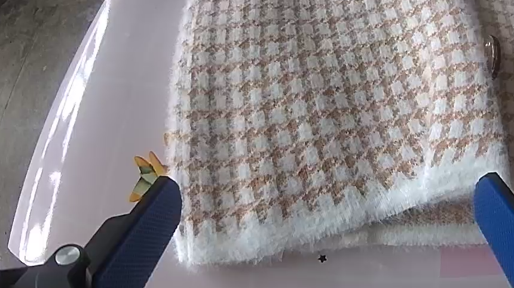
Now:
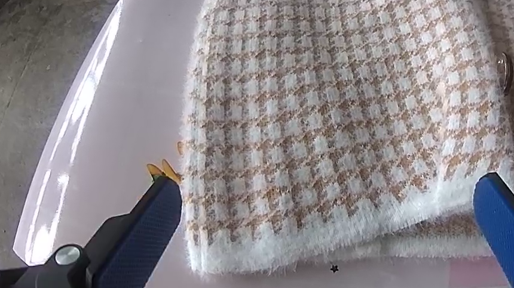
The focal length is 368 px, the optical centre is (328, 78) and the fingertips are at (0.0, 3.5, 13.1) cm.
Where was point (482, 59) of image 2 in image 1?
[468, 42]
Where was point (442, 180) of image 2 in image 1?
[429, 166]
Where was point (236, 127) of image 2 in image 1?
[221, 117]
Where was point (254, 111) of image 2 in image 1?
[238, 100]
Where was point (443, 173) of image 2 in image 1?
[430, 158]
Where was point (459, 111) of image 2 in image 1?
[446, 95]
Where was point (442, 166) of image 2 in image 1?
[429, 151]
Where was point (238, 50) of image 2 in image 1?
[221, 40]
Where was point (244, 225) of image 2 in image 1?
[229, 215]
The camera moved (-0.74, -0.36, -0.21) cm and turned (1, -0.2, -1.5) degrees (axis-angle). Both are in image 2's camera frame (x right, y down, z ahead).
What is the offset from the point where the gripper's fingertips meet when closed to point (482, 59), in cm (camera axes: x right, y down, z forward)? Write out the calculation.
Match in image 1: (468, 42)
Lens distortion: too large to triangulate
Estimated depth ≈ 17.4 cm
Right of the camera ≈ 7.8 cm
Down from the camera ≈ -1.0 cm
Offset = (right, down, depth) − fingertips = (7.8, -1.0, 17.4) − (0.0, 3.5, 13.1) = (7.8, -4.5, 4.3) cm
Between the fingers? no
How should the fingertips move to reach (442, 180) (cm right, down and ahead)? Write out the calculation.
Match in image 1: (429, 166)
Lens distortion: too large to triangulate
Estimated depth ≈ 15.7 cm
Right of the camera ≈ 5.2 cm
Down from the camera ≈ 4.7 cm
Offset = (right, down, depth) − fingertips = (5.2, 4.7, 15.7) − (0.0, 3.5, 13.1) = (5.2, 1.2, 2.6) cm
Between the fingers? no
